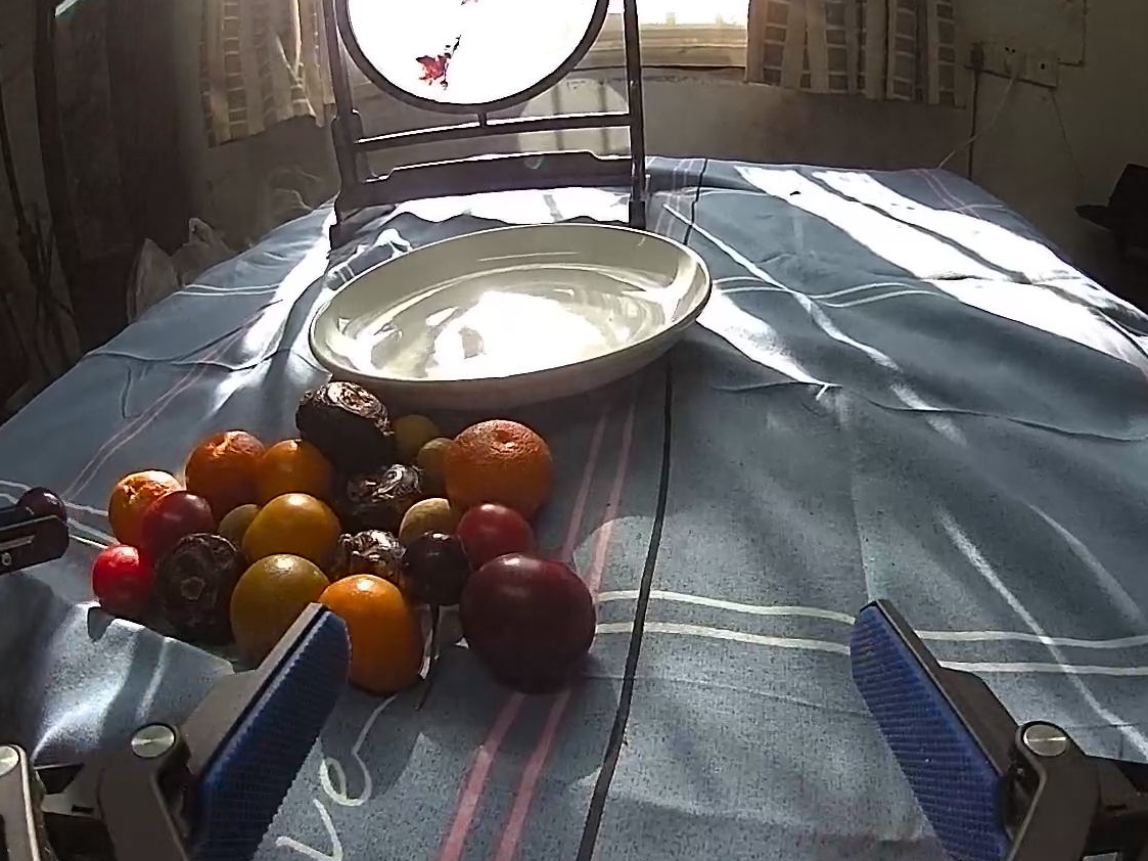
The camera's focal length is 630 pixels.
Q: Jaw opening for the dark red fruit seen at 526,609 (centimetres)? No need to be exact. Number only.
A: 4
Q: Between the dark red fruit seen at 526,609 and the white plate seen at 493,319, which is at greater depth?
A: white plate
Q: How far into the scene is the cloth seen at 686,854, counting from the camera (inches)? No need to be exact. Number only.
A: 5
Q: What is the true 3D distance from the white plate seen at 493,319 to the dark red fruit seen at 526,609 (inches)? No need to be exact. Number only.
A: 11
